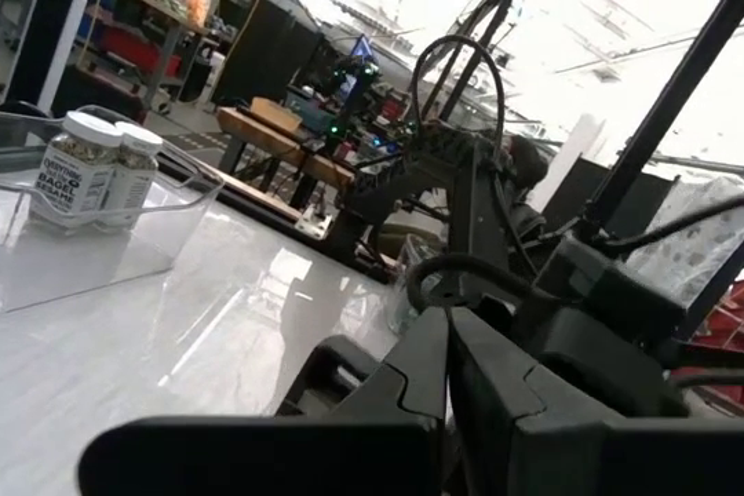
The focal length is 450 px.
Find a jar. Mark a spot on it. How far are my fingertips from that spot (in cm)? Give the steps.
Where the fingertips would meet: pixel (450, 330), depth: about 11.0 cm
Jar: pixel (73, 177), depth: about 40.6 cm
Ahead = object depth - fingertip depth = 40.6 - 11.0 = 29.6 cm
Right of the fingertips: about -31.9 cm
Down from the fingertips: about -8.8 cm
Total distance = sqrt(ahead^2 + right^2 + down^2) = sqrt(29.6^2 + (-31.9)^2 + (-8.8)^2) = 44.4 cm
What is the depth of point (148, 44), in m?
3.661
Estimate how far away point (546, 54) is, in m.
4.500
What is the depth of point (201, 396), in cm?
34.0
